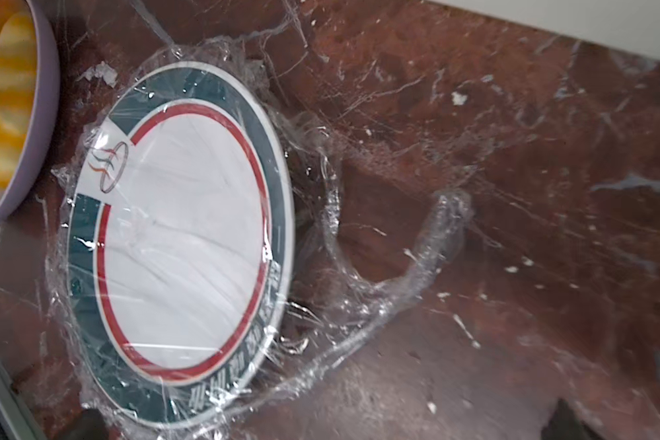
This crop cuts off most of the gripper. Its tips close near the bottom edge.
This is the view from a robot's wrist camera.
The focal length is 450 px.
**Say whether the wrap near <436, 228> is less than 20 centimeters from the pincer tips. Answer yes or no.**
yes

**Say whether the purple plate near <47, 69> is less than 68 centimeters from the pincer tips. Answer yes or no.**
yes

